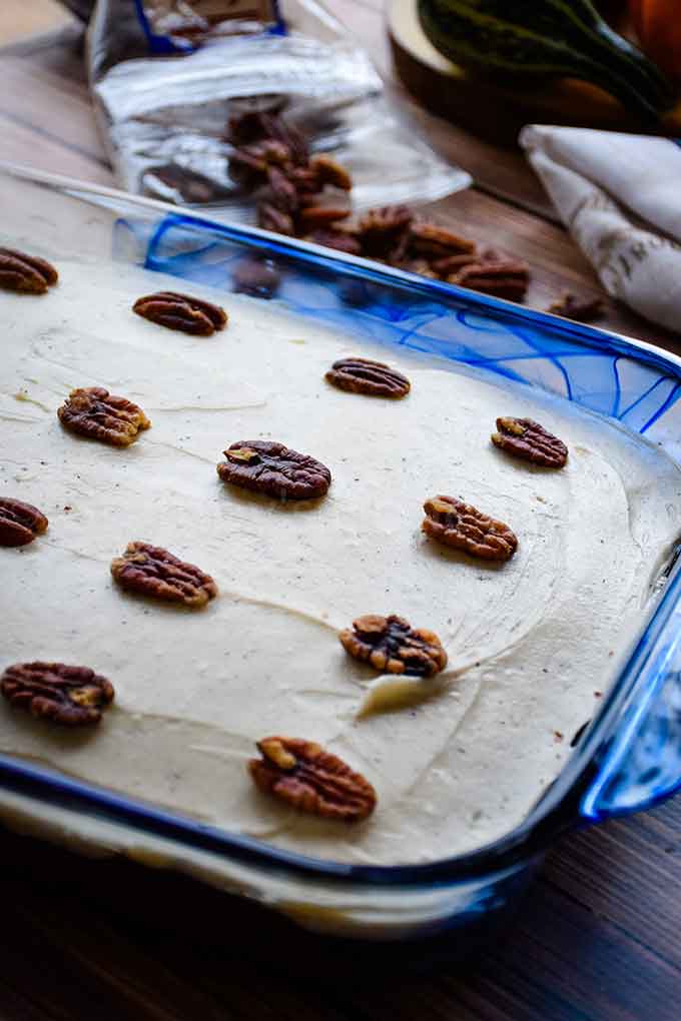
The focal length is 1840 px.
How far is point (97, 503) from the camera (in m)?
0.505
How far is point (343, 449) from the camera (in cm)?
53.3
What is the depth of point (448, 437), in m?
0.543
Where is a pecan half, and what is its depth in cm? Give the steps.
Position in the image: (311, 779)
Edge pixels: (258, 750), (374, 808)
Size in the image = √((374 − 258)² + (808 − 750)²) = 130 px
Real size ≈ 3.0 cm
Distance = focal length × real size ÷ size in the image = 1840 × 3.0 ÷ 130 = 42.5 cm
